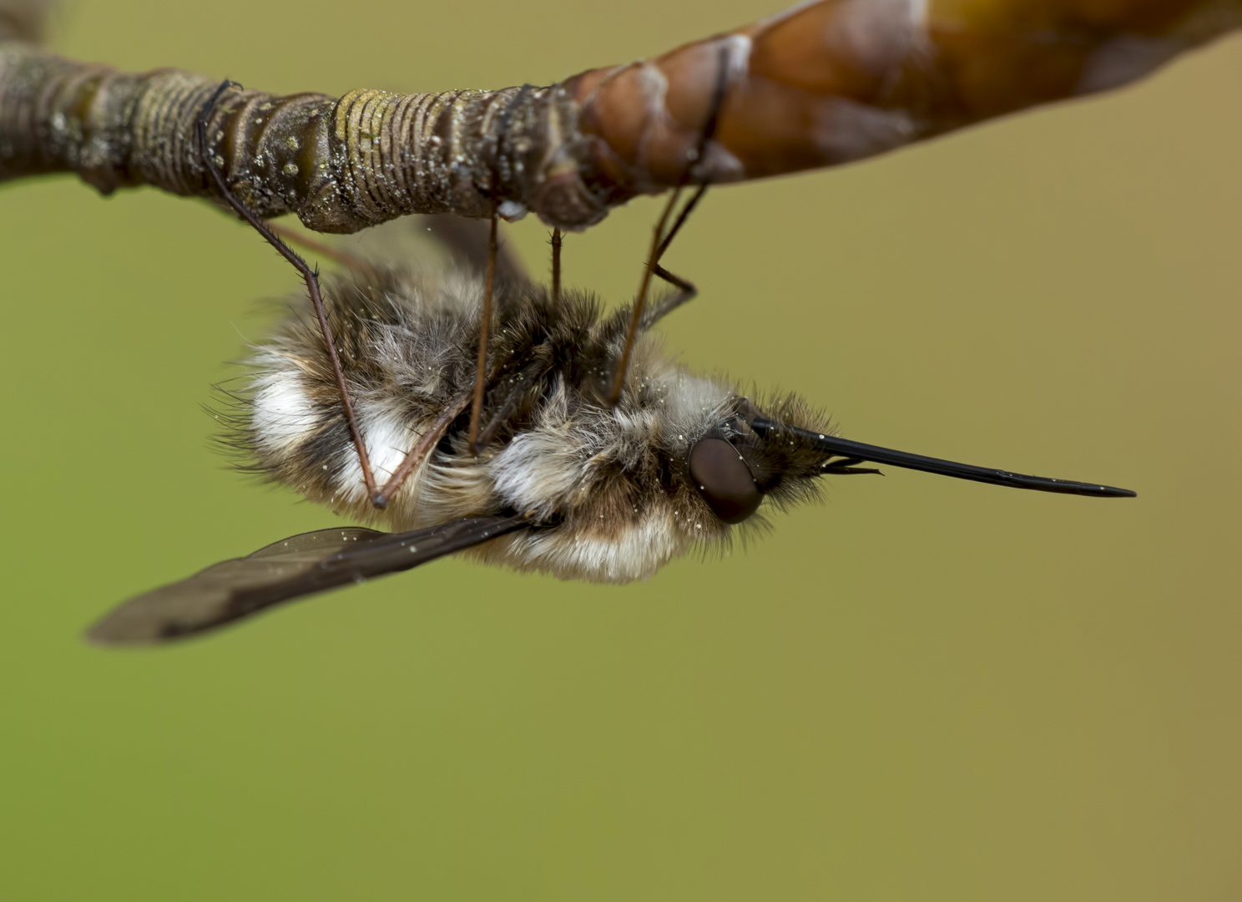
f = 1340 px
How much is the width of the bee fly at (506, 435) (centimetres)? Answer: For the bee fly at (506, 435), the width is 0.7 centimetres.
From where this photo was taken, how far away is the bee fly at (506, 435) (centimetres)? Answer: From the viewpoint of this photo, the bee fly at (506, 435) is 2.7 centimetres away.
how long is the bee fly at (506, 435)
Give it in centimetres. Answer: From one end to the other, the bee fly at (506, 435) is roughly 1.7 centimetres.
